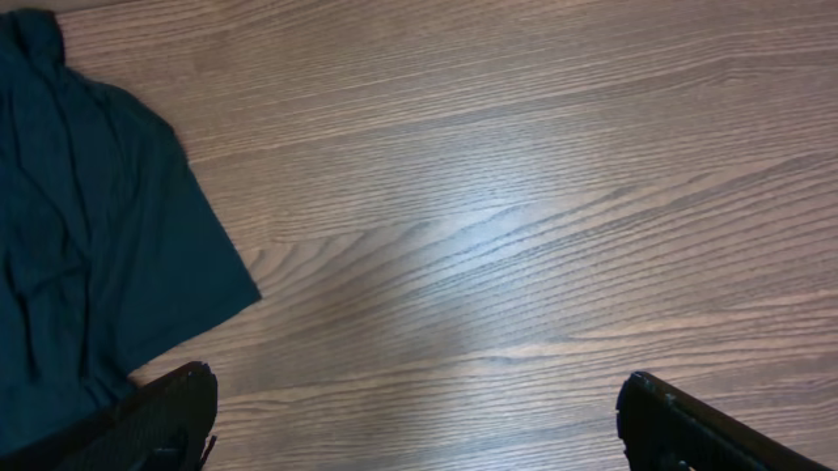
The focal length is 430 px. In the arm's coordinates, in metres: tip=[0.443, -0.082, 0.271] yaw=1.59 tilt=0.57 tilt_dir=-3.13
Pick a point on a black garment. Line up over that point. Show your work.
Black garment: at (123, 274)
Going straight down, the gripper lands at: (417, 311)
Error right in the picture ~ -0.255 m
Error up in the picture ~ 0.029 m
Picture right, in the arm's axes = (cos(yaw), sin(yaw)) = (cos(1.59), sin(1.59)) = (-0.019, 1.000)
Picture up, in the arm's axes = (-sin(yaw), cos(yaw)) = (-1.000, -0.019)
Move = error right * picture right + error up * picture up = -0.255 * (-0.019, 1.000) + 0.029 * (-1.000, -0.019) = (-0.024, -0.256) m
Goal = tip + move = (0.443, -0.082) + (-0.024, -0.256) = (0.419, -0.338) m
Distance to move = sqrt((-0.024)**2 + (-0.256)**2) = 0.257 m
Lined up before the move (within 0.02 m)? 0.257 >= 0.02, so no
